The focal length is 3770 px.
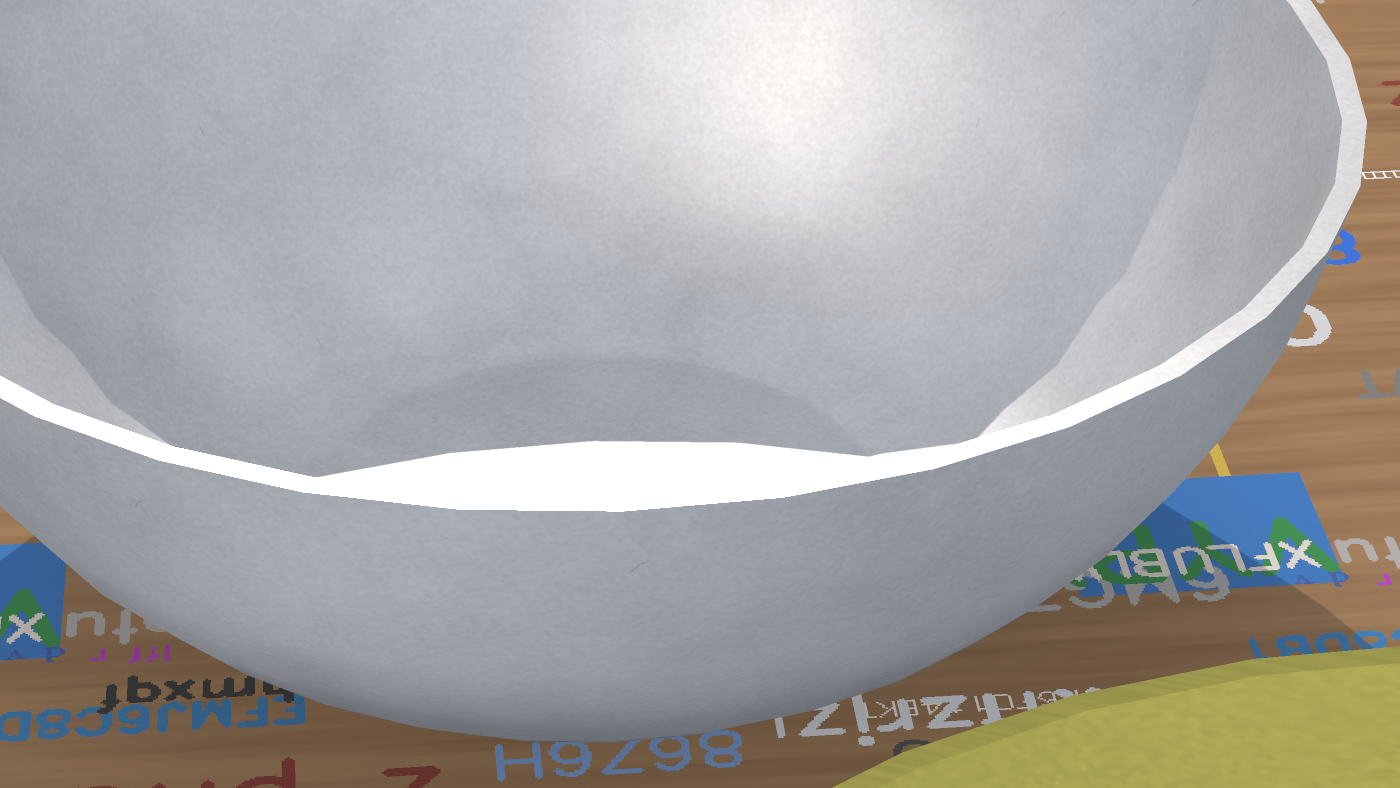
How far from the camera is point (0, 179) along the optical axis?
0.507m

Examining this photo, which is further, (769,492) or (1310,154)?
(1310,154)

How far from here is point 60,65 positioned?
0.520 meters

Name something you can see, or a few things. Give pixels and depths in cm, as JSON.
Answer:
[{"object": "bowl", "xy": [636, 326], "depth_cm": 54.3}]

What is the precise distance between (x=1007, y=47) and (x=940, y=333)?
4.3cm

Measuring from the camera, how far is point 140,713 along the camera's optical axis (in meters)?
0.473

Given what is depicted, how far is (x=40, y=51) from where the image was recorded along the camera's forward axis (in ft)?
1.697

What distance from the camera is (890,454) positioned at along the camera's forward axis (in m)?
0.515

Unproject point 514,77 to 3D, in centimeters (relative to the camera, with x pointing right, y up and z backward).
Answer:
(-2.7, 4.7, -55.5)

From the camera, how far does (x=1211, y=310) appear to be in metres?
0.486

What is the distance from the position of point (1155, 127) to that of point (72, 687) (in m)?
0.164

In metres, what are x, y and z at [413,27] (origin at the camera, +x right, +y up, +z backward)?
(-0.042, 0.054, -0.552)

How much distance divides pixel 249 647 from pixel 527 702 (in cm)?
3.2

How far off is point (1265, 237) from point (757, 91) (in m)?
0.100

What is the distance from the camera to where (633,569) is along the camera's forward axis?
0.396 meters

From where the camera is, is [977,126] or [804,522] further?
[977,126]

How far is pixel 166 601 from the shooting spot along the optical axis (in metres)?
0.424

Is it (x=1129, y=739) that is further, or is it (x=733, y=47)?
(x=733, y=47)
